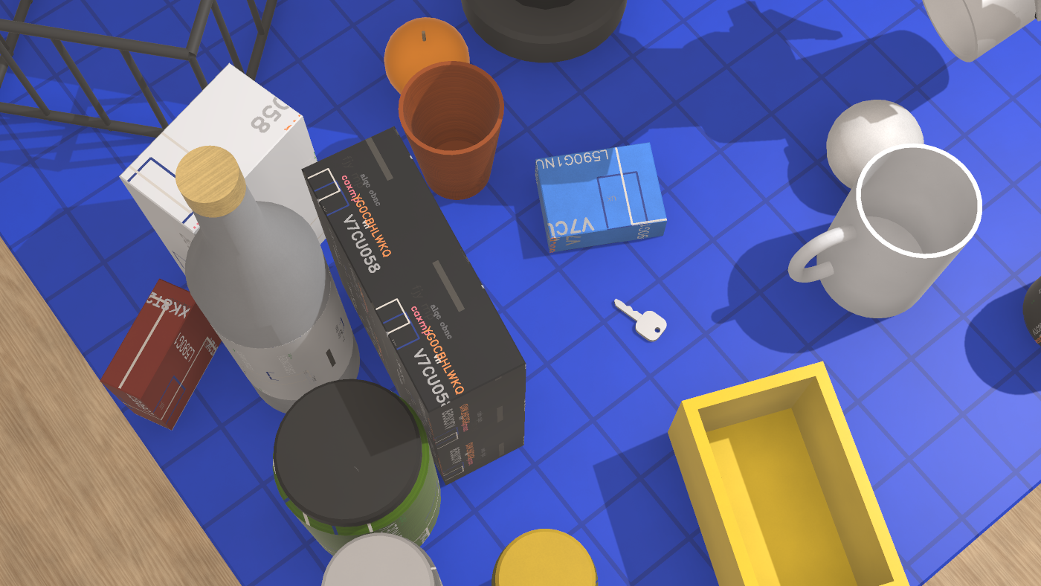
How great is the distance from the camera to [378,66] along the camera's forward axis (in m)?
0.97

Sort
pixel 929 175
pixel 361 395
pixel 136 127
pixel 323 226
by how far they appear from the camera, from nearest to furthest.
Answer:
pixel 361 395 < pixel 323 226 < pixel 929 175 < pixel 136 127

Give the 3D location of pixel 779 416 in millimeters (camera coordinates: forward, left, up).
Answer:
(876, -176, -84)

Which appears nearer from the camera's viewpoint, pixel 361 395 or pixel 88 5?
pixel 361 395

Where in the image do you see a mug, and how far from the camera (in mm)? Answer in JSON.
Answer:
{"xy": [906, 215], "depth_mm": 908}

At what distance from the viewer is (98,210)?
0.93 m

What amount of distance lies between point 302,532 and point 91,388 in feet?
3.56

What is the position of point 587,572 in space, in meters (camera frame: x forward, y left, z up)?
(0.712, -0.037, -0.155)

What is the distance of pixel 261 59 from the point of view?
0.97 meters

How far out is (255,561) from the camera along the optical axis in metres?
0.84

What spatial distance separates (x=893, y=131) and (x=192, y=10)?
1.733ft

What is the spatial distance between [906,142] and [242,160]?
17.55 inches

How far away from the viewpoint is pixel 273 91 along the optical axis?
3.166ft

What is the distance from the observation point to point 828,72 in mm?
972

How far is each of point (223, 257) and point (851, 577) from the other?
45.5 cm

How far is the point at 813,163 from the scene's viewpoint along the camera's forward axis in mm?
946

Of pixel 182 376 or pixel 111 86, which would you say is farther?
pixel 111 86

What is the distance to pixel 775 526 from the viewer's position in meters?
0.85
